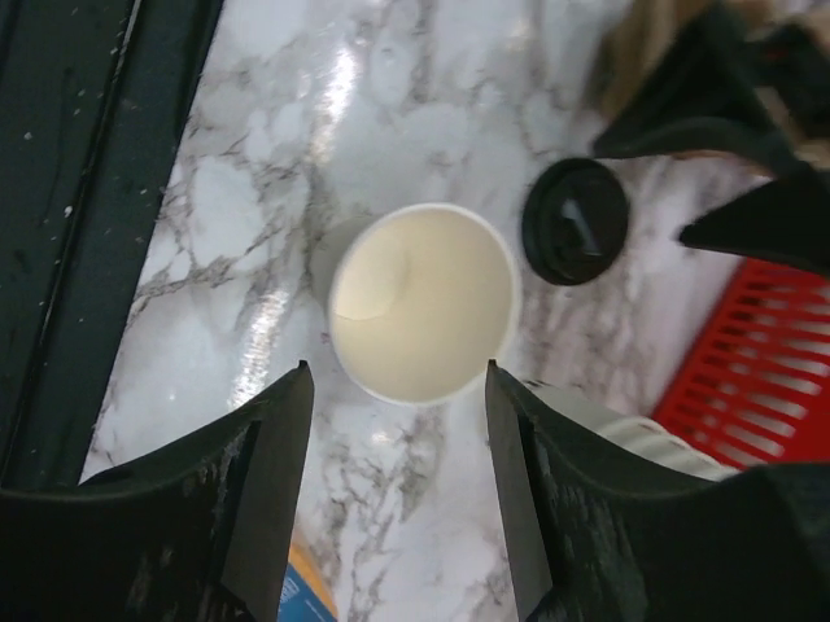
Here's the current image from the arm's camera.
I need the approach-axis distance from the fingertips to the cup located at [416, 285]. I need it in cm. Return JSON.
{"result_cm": 13.7}
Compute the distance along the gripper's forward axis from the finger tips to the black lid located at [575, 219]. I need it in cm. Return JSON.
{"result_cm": 19.2}
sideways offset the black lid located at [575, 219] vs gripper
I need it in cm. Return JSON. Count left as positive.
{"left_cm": -11.5}
